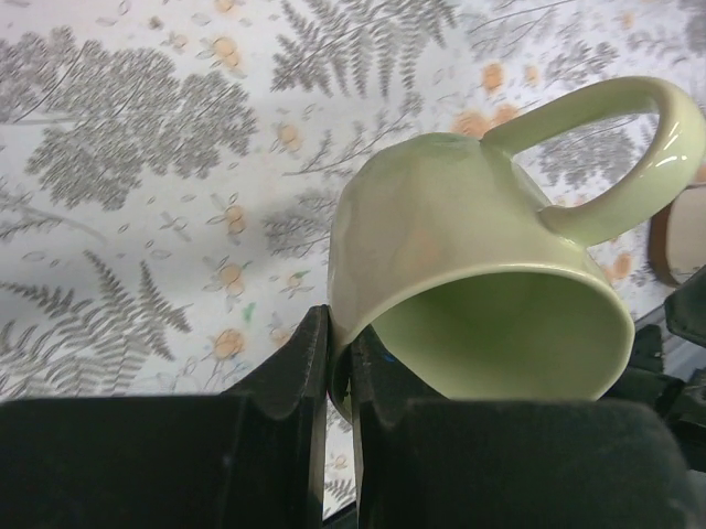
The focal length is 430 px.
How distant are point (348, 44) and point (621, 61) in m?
0.303

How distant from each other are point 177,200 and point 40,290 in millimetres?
83

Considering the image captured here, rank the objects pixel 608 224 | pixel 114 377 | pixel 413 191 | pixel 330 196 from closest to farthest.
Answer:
pixel 608 224 < pixel 413 191 < pixel 114 377 < pixel 330 196

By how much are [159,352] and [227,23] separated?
0.194m

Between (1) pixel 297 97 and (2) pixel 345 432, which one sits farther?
(2) pixel 345 432

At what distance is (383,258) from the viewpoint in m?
0.119

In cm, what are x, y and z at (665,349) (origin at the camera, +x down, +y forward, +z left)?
(9.7, 50.8, -38.2)

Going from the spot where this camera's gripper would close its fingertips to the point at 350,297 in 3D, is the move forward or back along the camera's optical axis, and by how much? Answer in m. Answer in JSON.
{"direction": "back", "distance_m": 0.027}

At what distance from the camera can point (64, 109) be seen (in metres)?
0.216

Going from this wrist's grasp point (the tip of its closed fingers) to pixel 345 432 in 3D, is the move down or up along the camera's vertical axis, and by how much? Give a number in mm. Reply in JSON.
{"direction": "down", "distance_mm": 102}

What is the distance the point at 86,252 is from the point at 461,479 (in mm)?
245

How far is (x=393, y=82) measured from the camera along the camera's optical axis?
0.301 m

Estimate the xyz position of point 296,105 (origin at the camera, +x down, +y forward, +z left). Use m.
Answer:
(-0.103, 0.271, 0.030)

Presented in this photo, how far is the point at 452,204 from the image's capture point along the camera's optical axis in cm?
11.9

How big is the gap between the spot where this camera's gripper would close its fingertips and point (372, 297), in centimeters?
3.8

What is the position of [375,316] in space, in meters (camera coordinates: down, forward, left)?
(0.013, 0.112, -0.008)

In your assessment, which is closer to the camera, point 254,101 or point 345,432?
point 254,101

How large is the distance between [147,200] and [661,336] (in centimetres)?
55.3

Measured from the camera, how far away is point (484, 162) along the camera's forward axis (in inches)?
5.26

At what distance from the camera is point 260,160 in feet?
0.870

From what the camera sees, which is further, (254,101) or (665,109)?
(254,101)

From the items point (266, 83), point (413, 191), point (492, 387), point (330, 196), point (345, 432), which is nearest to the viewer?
point (413, 191)

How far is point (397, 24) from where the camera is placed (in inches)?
11.72

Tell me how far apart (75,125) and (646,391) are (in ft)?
1.666

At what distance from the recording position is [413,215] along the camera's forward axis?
122 millimetres

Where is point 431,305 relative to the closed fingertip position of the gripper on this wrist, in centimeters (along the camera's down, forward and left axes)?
(-0.2, 3.6, -3.9)

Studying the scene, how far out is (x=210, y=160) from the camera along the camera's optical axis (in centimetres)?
25.1
